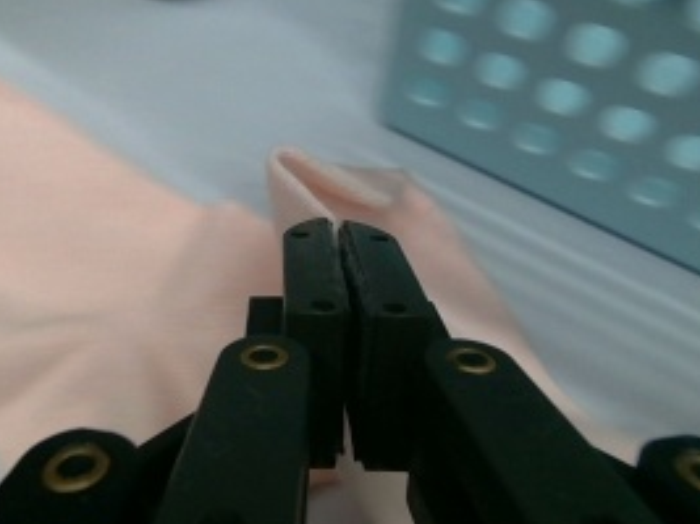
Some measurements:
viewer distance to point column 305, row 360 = 7cm.
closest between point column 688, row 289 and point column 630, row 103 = Point column 630, row 103.
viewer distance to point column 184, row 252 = 14cm.
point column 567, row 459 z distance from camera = 6cm.
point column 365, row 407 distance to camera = 8cm.
